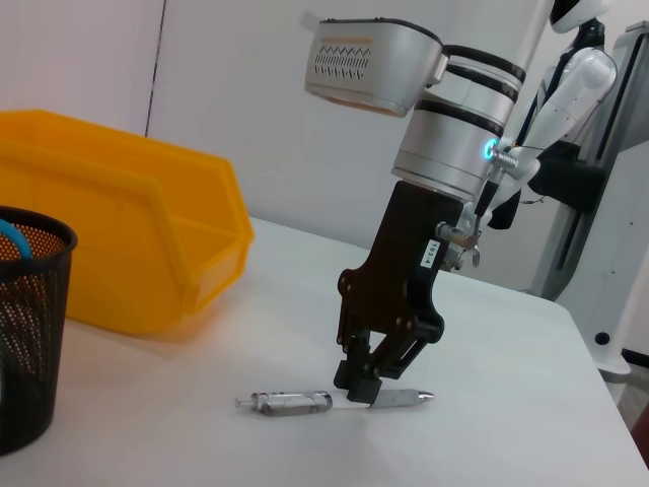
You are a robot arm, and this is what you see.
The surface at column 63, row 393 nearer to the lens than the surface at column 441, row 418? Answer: yes
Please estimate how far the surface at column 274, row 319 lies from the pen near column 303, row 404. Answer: about 13.1cm
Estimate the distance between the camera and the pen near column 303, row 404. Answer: about 40.7cm
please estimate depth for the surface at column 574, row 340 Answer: about 65.0cm
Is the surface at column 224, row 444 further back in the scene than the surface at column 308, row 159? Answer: no
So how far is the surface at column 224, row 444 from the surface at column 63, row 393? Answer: about 10.1cm
